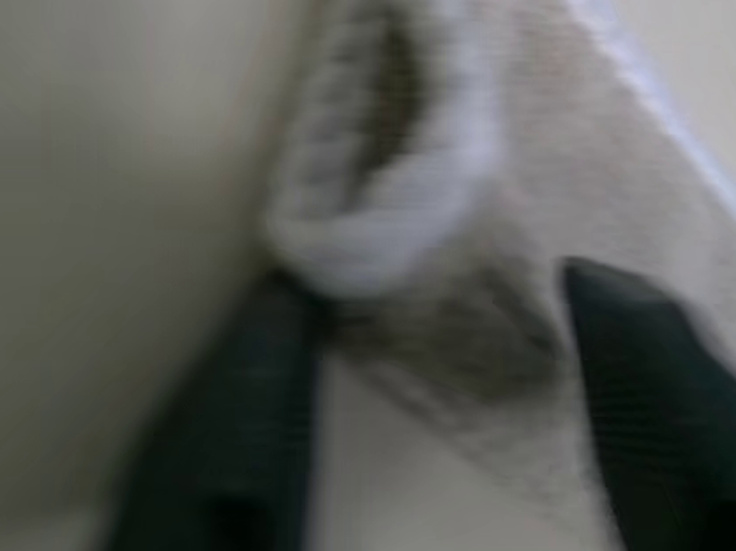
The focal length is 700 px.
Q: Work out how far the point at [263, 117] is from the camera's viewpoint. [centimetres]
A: Around 9.0 cm
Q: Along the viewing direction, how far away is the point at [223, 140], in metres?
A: Around 0.087 m
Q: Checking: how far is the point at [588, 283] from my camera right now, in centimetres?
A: Around 8.6 cm
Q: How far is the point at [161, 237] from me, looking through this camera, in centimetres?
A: Around 8.1 cm
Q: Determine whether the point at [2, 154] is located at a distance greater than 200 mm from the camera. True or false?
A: False
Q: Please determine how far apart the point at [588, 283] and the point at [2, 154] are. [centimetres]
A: Around 6.8 cm
